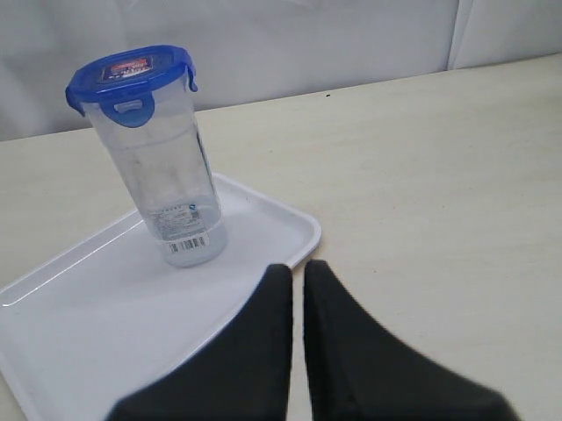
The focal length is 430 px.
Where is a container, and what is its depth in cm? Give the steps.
Position in the image: (171, 175)
Edges: (124, 52), (159, 241)
Apparent size = √((159 - 124)² + (241 - 52)²) = 192 px
Physical size ≈ 14.8 cm
Distance = focal length · physical size / apparent size = 430 · 14.8 / 192 = 33.1 cm
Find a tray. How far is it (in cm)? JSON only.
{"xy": [80, 325], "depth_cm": 35.2}
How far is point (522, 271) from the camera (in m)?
0.334
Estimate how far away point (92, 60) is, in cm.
64.7
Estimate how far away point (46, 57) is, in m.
0.641
